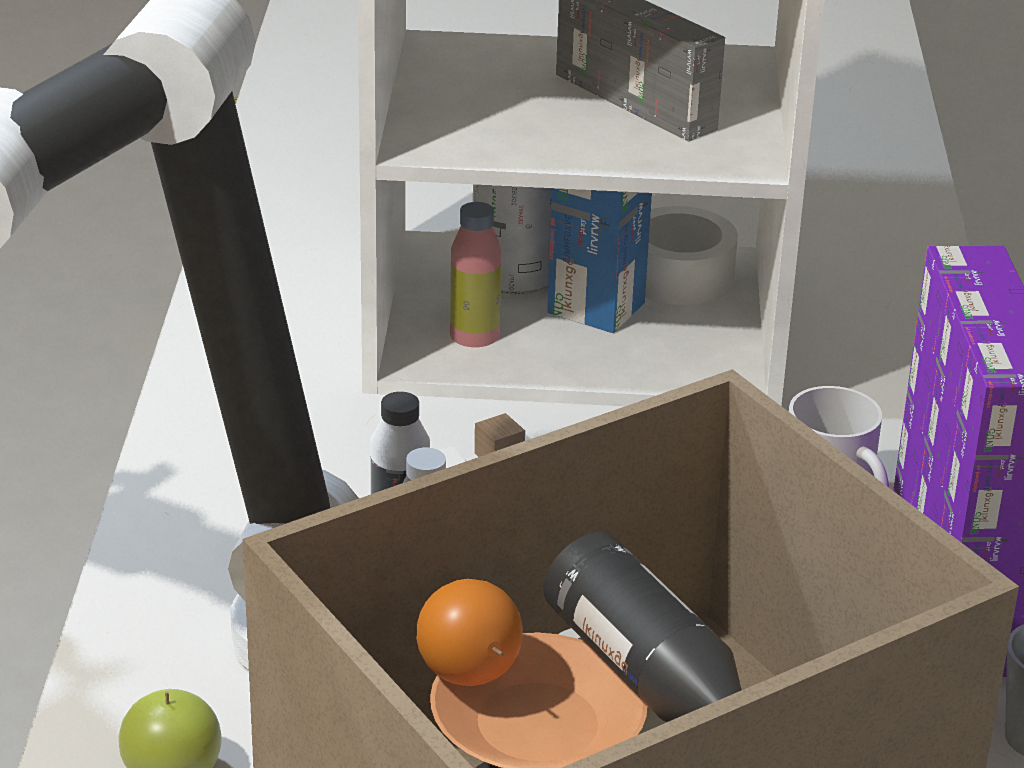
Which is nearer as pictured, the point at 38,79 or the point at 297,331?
the point at 297,331

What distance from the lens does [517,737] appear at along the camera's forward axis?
4.949 feet

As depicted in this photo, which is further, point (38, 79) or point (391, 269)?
point (38, 79)

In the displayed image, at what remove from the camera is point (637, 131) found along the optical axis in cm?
200.0

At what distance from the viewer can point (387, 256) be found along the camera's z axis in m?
2.091

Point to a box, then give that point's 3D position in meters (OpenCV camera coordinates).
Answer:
[969, 407], at (0.325, 0.017, 1.653)

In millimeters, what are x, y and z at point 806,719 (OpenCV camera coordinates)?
(181, 206, 1426)

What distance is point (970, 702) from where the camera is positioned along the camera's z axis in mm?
1521

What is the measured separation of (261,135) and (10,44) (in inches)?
85.71

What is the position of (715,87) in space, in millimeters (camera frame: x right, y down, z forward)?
(173, -252, 1978)

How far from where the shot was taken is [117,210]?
12.964 ft

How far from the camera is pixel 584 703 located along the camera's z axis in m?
1.540

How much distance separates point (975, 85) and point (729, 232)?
2.396 metres

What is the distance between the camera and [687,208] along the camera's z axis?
7.324 feet

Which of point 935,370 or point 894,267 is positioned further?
point 894,267

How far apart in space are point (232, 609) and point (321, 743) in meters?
0.276

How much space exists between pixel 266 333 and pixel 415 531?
0.171 m

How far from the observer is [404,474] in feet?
6.023
